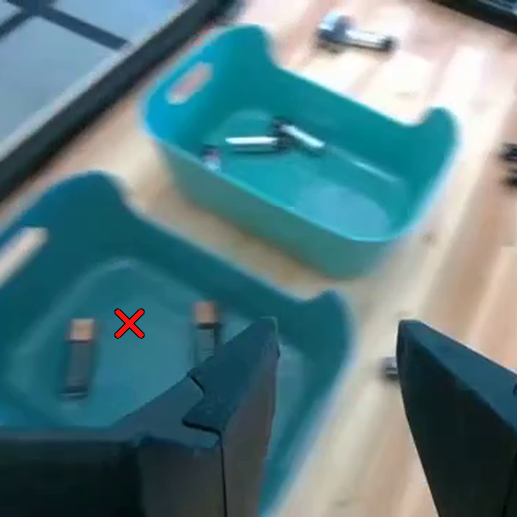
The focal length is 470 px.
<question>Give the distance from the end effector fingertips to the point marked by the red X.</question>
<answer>23.8 centimeters</answer>
